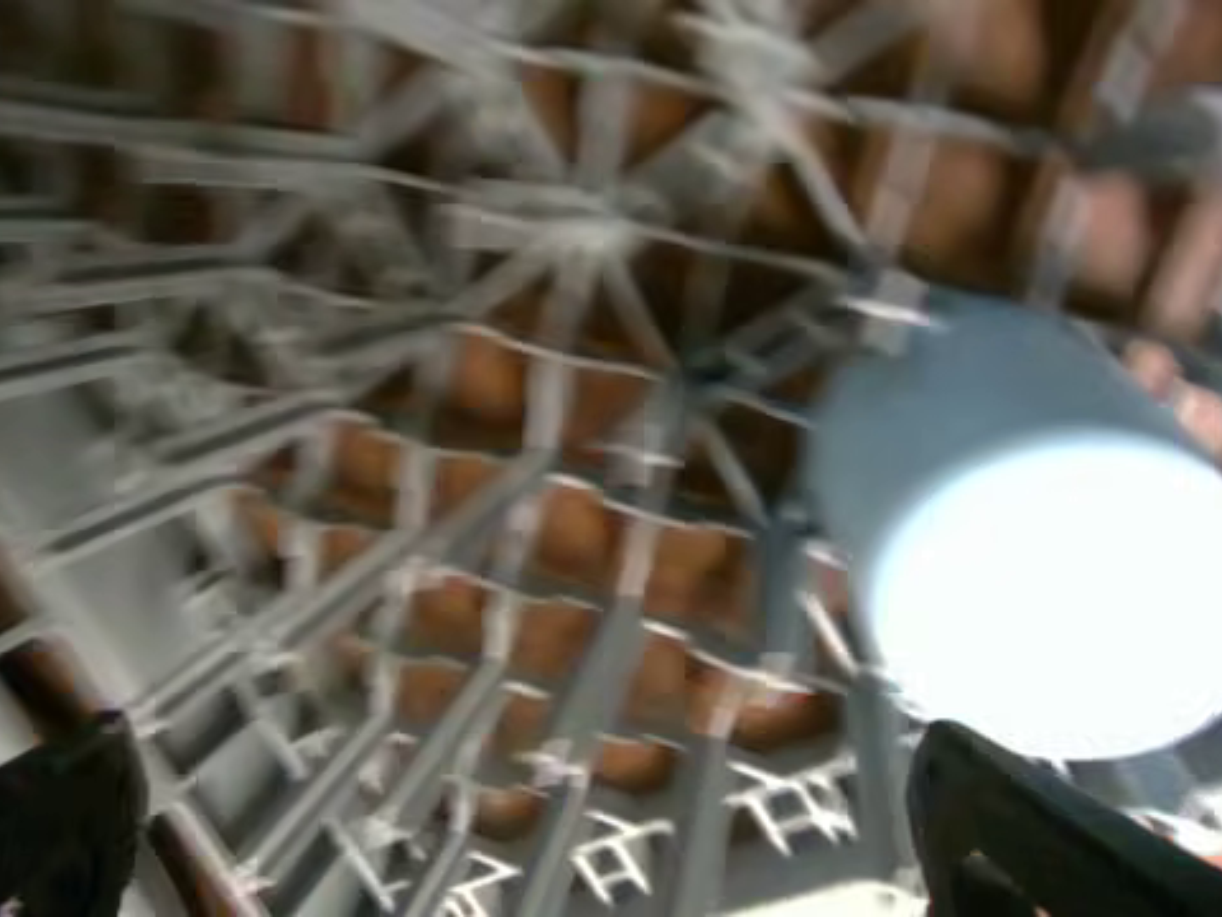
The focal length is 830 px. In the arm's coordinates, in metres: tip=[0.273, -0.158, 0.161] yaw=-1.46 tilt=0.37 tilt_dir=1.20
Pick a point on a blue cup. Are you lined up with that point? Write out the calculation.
Blue cup: pixel (1055, 551)
Where the gripper would land: (693, 445)
Gap right in the picture ≈ 0.071 m
Gap up in the picture ≈ 0.008 m (measured parallel to the ground, though from here the point appears below the landing spot)
Picture right, in the arm's axes = (cos(yaw), sin(yaw)) = (cos(-1.46), sin(-1.46)) = (0.111, -0.994)
Picture up, in the arm's axes = (-sin(yaw), cos(yaw)) = (0.994, 0.111)
Move = gap right · picture right + gap up · picture up = 0.071 · (0.111, -0.994) + 0.008 · (0.994, 0.111) = (0.016, -0.070) m
New position = tip + move = (0.273, -0.158) + (0.016, -0.070) = (0.289, -0.228) m
Length of the move = √(0.016² + (-0.070)²) = 0.072 m
Lined up (within 0.02 m)? 0.072 ≥ 0.02, so no
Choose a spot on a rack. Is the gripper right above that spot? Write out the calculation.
Rack: pixel (344, 383)
Where the gripper would land: (693, 445)
Gap right in the picture ≈ -0.115 m
Gap up in the picture ≈ 0.011 m
Picture right, in the arm's axes = (cos(yaw), sin(yaw)) = (cos(-1.46), sin(-1.46)) = (0.111, -0.994)
Picture up, in the arm's axes = (-sin(yaw), cos(yaw)) = (0.994, 0.111)
Move = gap right · picture right + gap up · picture up = -0.115 · (0.111, -0.994) + 0.011 · (0.994, 0.111) = (-0.002, 0.116) m
New position = tip + move = (0.273, -0.158) + (-0.002, 0.116) = (0.271, -0.042) m
Length of the move = √((-0.002)² + 0.116²) = 0.116 m
Lined up (within 0.02 m)? 0.116 ≥ 0.02, so no
